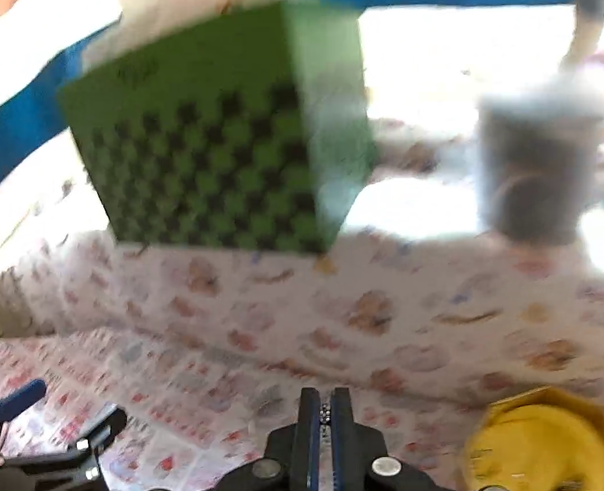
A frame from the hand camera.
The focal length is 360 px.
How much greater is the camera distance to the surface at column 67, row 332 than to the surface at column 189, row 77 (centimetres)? It's 30.2 cm farther away.
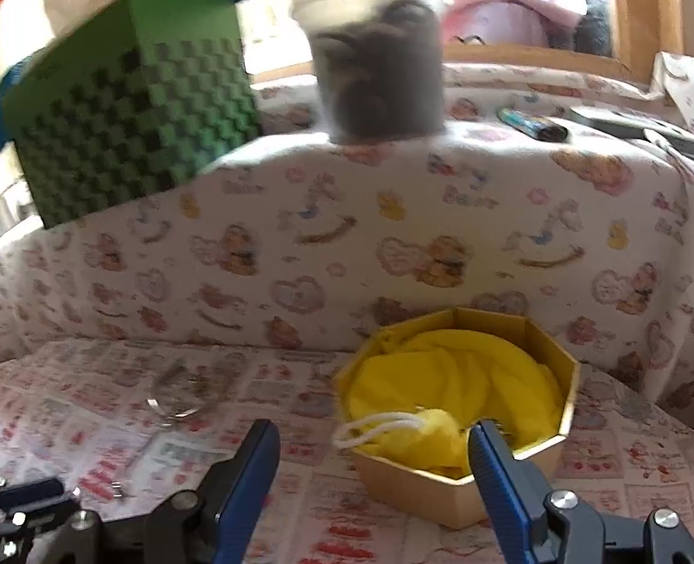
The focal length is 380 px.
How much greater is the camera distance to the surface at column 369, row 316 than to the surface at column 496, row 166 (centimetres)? It's 7.5 cm farther away.
